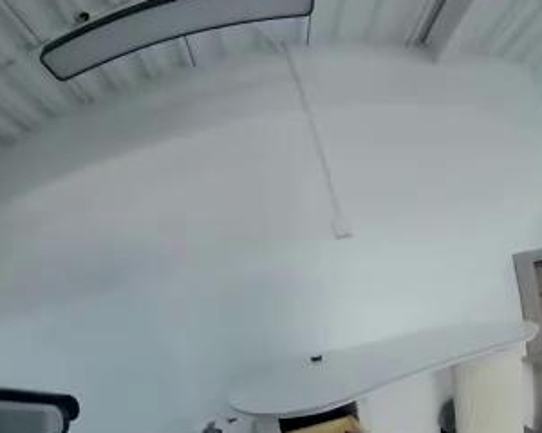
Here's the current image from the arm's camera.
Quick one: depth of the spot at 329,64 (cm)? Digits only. 164.1
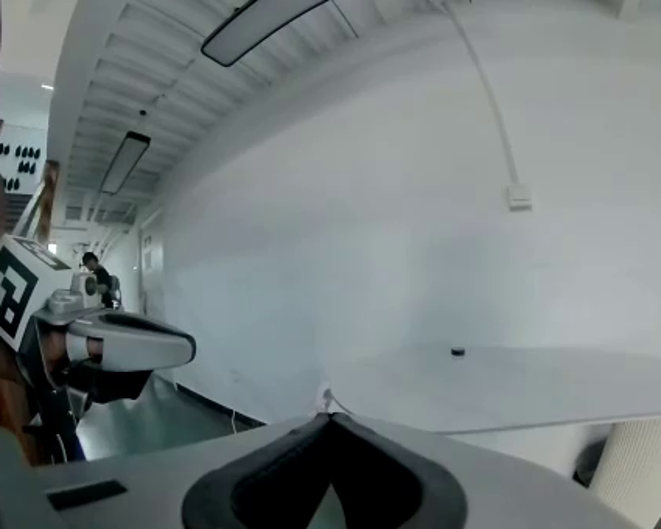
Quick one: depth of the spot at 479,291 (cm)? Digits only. 82.8
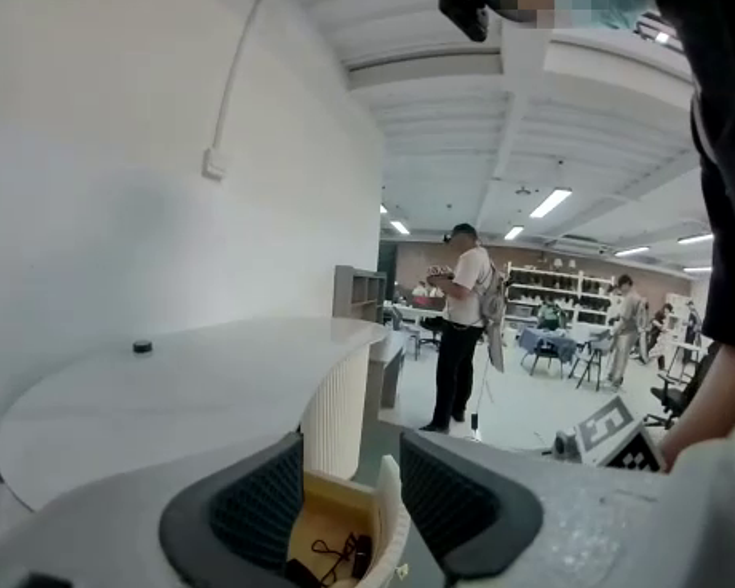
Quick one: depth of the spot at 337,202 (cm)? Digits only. 150.6
